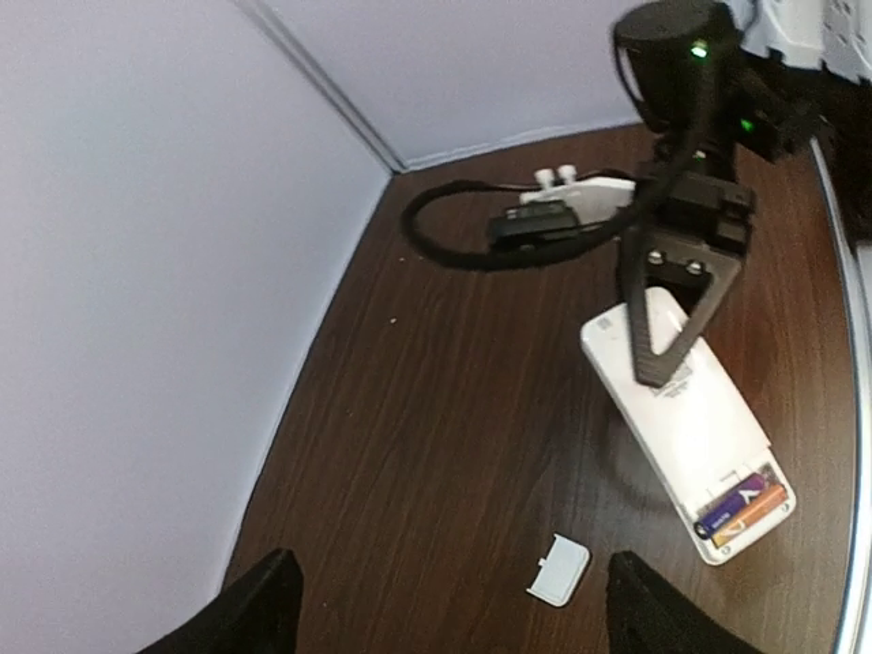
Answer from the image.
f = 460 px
[request] After a horizontal flip of this frame, like a selfie preview, where would the purple battery seen at (743,493) appear: right or left?
[reply] left
[request] If the gripper closed right now aiming at the orange battery seen at (773,496), on which side of the gripper, from the camera's view, would the orange battery seen at (773,496) be left behind, right or left?
[reply] right
